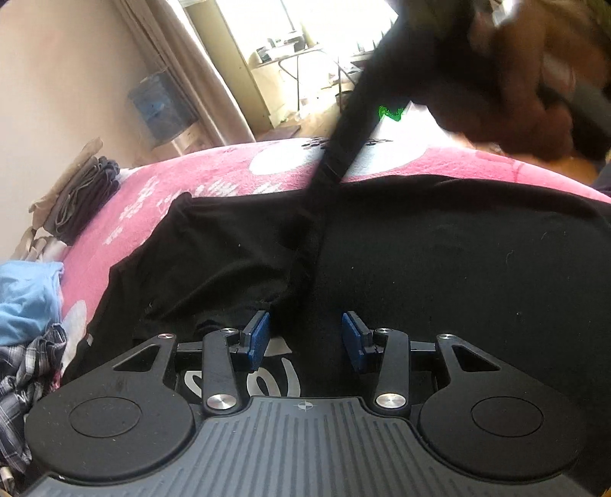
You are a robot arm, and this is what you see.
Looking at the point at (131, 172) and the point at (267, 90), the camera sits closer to the point at (131, 172).
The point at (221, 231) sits 10 inches from the camera.
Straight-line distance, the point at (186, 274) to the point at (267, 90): 72 inches.
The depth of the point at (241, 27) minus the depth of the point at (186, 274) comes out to 45 inches.
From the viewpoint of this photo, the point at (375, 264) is 7 inches away.
